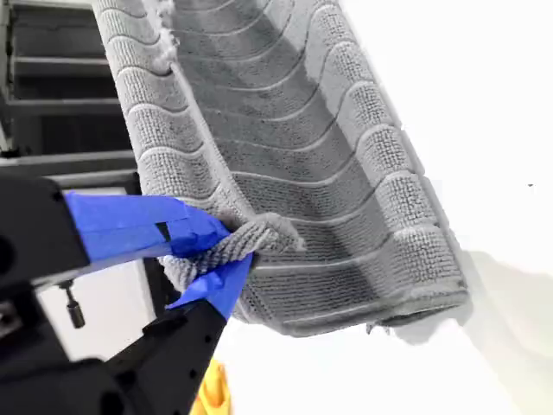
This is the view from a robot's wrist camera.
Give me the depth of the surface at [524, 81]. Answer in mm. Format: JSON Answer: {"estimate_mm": 132}
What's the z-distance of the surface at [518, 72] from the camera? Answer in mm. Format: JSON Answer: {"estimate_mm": 134}
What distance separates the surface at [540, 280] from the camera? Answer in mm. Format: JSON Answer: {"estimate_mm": 140}
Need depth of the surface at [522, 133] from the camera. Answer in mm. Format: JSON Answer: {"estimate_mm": 136}
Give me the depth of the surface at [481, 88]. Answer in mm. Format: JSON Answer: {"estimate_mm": 146}
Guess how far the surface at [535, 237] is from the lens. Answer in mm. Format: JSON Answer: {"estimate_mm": 139}
